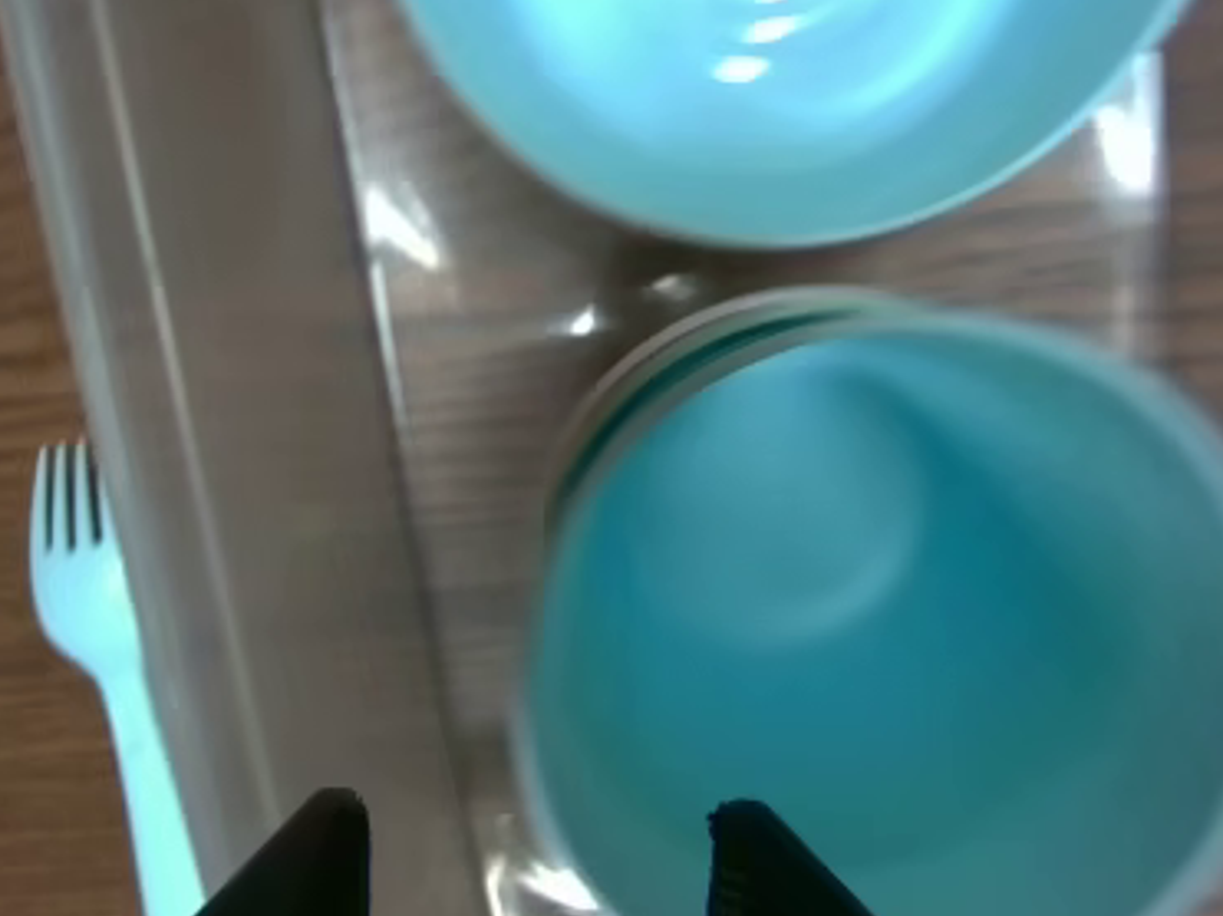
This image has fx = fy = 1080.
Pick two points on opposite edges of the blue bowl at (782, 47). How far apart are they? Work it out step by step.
Physical span ~ 10.0 cm
Opposite edges: (433, 56), (1132, 56)
Apparent span = 1132 - 433 = 699 px
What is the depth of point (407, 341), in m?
0.233
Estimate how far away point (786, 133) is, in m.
0.193
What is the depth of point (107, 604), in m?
0.241
